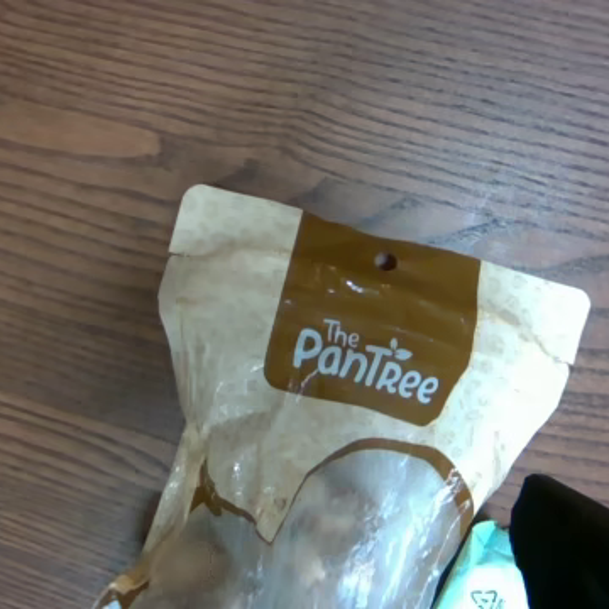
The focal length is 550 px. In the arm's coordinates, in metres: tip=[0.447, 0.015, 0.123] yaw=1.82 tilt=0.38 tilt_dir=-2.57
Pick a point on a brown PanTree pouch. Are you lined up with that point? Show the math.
Brown PanTree pouch: pixel (373, 352)
Where the gripper would land: (275, 384)
Offset right in the image: about 0.032 m
Offset up in the image: about 0.011 m
Image right, in the arm's axes = (cos(yaw), sin(yaw)) = (cos(1.82), sin(1.82)) = (-0.247, 0.969)
Image up, in the arm's axes = (-sin(yaw), cos(yaw)) = (-0.969, -0.247)
Move = offset right * image right + offset up * image up = 0.032 * (-0.247, 0.969) + 0.011 * (-0.969, -0.247) = (-0.019, 0.028) m
New position = tip + move = (0.447, 0.015) + (-0.019, 0.028) = (0.428, 0.043) m
Distance to move = sqrt((-0.019)^2 + 0.028^2) = 0.034 m
Lined up (within 0.02 m)? 0.034 >= 0.02, so no
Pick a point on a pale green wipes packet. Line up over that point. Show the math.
Pale green wipes packet: pixel (489, 559)
Where the gripper would land: (275, 384)
Offset right in the image: about 0.079 m
Offset up in the image: about -0.070 m
Image right, in the arm's axes = (cos(yaw), sin(yaw)) = (cos(1.82), sin(1.82)) = (-0.247, 0.969)
Image up, in the arm's axes = (-sin(yaw), cos(yaw)) = (-0.969, -0.247)
Move = offset right * image right + offset up * image up = 0.079 * (-0.247, 0.969) + (-0.070) * (-0.969, -0.247) = (0.048, 0.094) m
New position = tip + move = (0.447, 0.015) + (0.048, 0.094) = (0.495, 0.109) m
Distance to move = sqrt(0.048^2 + 0.094^2) = 0.106 m
Already lined up (within 0.02 m)? 0.106 >= 0.02, so no
